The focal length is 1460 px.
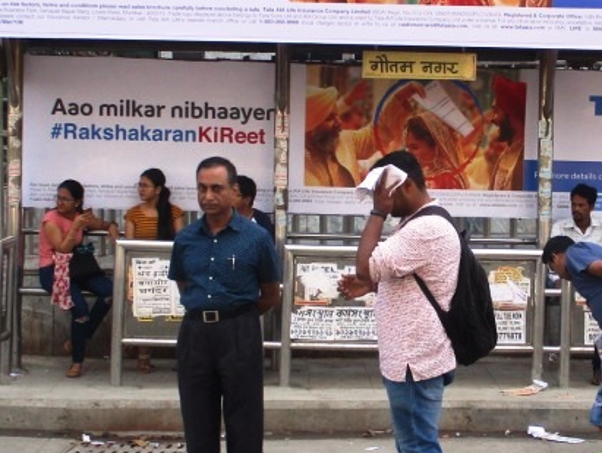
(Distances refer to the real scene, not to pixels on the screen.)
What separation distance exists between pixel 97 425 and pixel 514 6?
13.3 feet

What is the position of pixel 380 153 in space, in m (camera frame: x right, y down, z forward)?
(0.61, -0.56, 11.25)

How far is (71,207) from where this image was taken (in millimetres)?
10993

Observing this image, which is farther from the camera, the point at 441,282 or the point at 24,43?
the point at 24,43

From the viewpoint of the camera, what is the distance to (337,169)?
11.2 meters

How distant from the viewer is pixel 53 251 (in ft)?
36.2

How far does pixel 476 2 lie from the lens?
33.5ft

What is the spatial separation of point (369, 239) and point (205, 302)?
847 mm

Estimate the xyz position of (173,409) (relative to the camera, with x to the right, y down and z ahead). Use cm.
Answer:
(-84, 122, 989)

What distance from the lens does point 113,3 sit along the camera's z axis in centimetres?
1034

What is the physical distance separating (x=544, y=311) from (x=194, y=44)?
318 centimetres

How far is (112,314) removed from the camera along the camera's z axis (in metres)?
10.9

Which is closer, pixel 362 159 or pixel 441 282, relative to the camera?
pixel 441 282

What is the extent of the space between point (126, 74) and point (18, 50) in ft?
2.63

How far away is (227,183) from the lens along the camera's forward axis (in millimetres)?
6518

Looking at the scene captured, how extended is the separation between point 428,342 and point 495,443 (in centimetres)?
364

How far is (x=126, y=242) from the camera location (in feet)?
34.0

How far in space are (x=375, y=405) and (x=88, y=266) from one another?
2.56 meters

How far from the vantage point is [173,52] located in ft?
37.4

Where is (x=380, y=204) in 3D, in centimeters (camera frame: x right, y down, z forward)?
(34, -9, 627)

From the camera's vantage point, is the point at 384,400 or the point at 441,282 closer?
the point at 441,282
